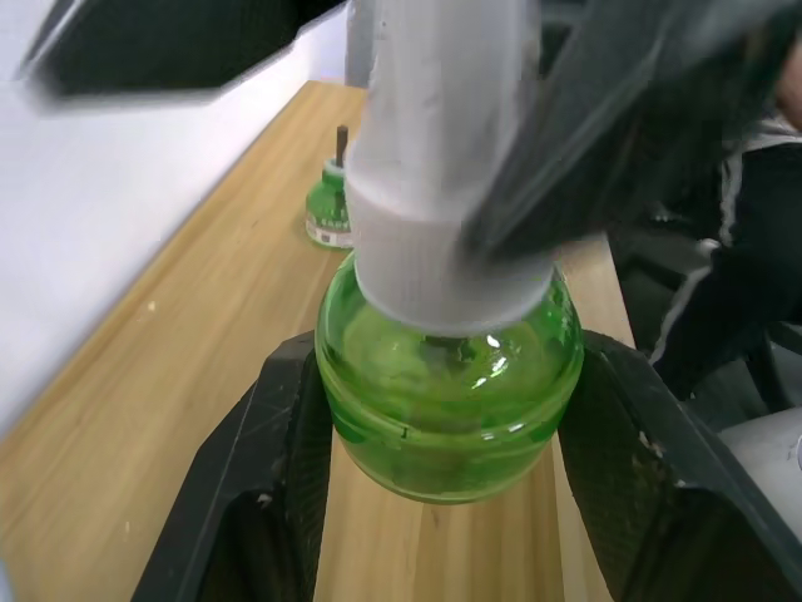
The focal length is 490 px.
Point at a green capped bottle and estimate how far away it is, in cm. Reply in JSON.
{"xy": [449, 376], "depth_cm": 6.6}
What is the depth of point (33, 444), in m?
0.192
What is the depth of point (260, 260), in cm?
28.8
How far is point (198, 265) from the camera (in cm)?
27.7
